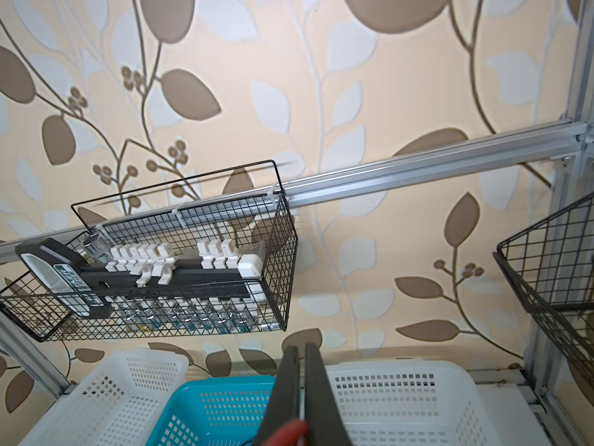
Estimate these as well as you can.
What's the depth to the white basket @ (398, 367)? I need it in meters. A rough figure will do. 0.42 m.
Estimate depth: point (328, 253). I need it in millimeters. 432 mm.
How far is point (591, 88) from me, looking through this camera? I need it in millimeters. 274 mm.
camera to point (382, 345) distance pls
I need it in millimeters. 503 mm.
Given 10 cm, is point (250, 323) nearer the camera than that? No.
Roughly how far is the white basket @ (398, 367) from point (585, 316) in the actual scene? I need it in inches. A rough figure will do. 10 in.
